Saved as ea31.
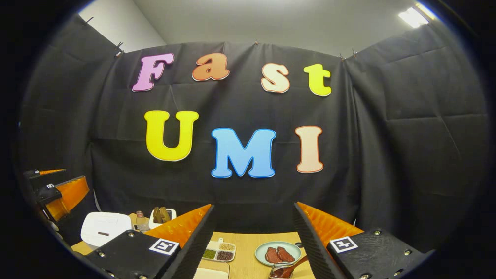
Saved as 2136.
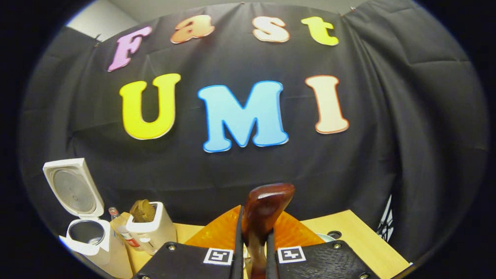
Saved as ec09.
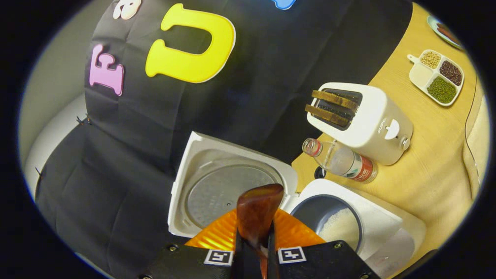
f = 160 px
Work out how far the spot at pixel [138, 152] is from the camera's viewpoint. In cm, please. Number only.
65.6
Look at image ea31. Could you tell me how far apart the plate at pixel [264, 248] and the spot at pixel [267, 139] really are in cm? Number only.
61.4
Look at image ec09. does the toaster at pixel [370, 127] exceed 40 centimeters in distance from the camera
no
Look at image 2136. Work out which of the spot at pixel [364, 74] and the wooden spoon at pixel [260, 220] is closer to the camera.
wooden spoon at pixel [260, 220]
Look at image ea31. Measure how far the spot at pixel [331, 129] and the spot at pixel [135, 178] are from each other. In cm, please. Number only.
122.6
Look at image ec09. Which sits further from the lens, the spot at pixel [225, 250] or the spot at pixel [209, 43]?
spot at pixel [209, 43]
